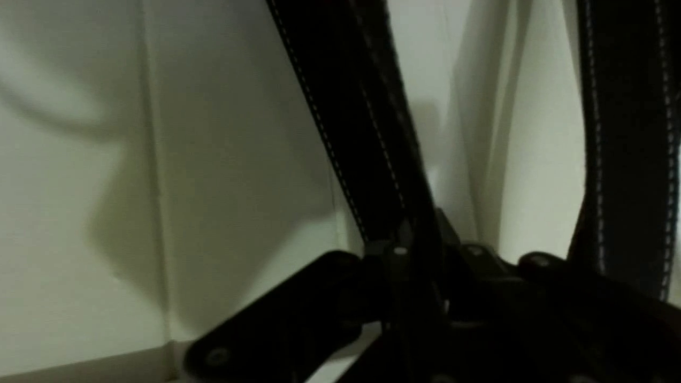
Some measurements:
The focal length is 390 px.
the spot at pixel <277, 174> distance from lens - 199 mm.
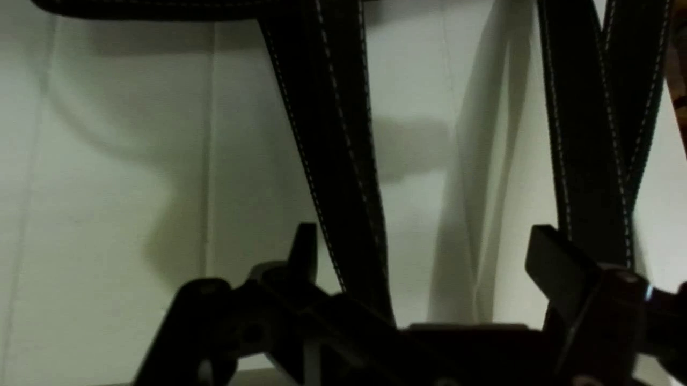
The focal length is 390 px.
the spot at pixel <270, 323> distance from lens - 114 mm.
